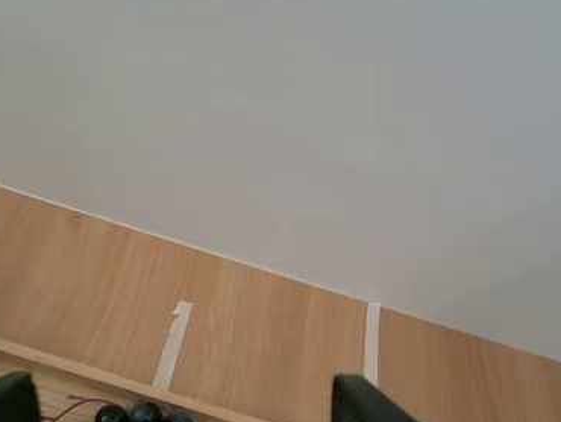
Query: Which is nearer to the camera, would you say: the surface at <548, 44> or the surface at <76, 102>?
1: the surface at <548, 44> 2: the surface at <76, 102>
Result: 1
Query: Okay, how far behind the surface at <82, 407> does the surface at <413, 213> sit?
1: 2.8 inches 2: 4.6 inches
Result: 1
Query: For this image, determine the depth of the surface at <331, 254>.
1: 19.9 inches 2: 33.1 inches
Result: 1
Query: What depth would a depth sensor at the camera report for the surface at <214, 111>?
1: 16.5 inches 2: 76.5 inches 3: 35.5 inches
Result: 1
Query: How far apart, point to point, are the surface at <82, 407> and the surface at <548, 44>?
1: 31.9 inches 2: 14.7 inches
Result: 2
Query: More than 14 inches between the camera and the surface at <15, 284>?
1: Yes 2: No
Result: 1
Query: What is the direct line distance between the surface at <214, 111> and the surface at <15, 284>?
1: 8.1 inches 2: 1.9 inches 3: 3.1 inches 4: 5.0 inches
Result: 1
